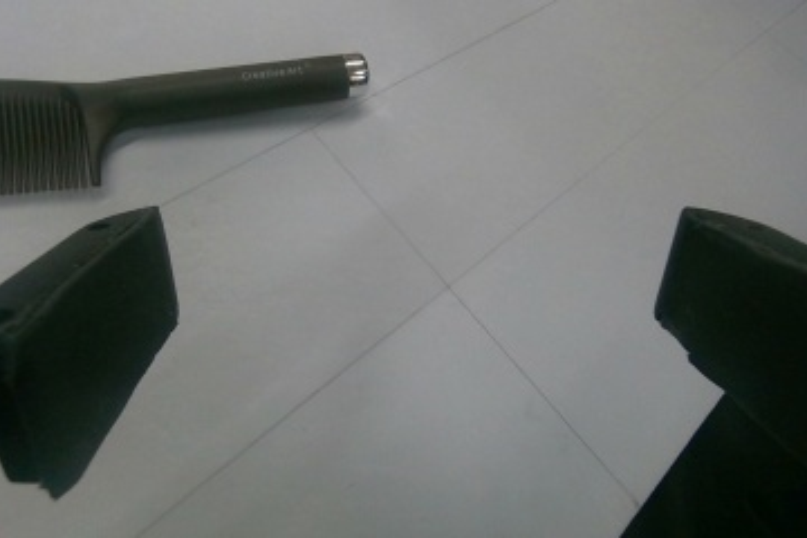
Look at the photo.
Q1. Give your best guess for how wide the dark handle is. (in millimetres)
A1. Around 18 millimeters across.

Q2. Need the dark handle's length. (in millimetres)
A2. I make the dark handle about 103 millimeters.

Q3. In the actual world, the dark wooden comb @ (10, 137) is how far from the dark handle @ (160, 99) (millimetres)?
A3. Roughly 55 millimeters.

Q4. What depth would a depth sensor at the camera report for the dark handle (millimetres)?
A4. I'd say 191 millimeters.

